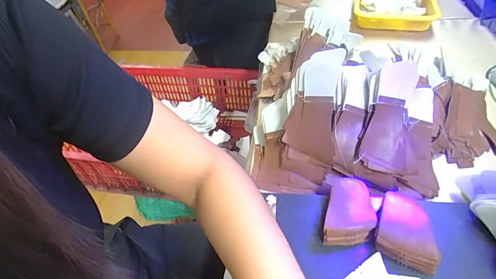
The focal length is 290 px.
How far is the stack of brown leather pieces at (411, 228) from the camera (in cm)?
34.3
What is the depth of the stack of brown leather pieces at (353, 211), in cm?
37.0
